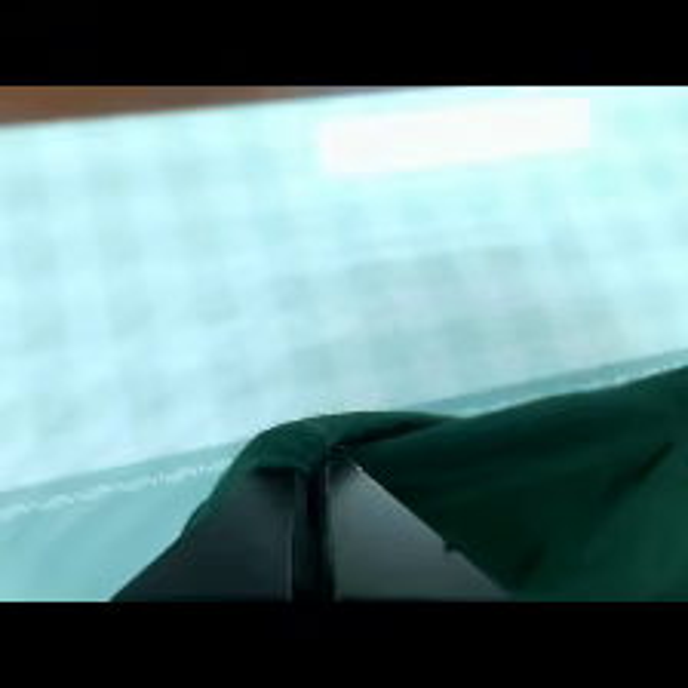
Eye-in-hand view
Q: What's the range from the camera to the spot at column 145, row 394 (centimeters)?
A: 64.8
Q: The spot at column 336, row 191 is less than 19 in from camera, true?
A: no
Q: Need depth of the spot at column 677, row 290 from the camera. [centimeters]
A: 79.4
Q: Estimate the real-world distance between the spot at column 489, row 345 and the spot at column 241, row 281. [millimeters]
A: 252
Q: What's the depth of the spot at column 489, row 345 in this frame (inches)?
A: 28.7
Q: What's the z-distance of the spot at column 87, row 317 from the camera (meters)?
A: 0.665
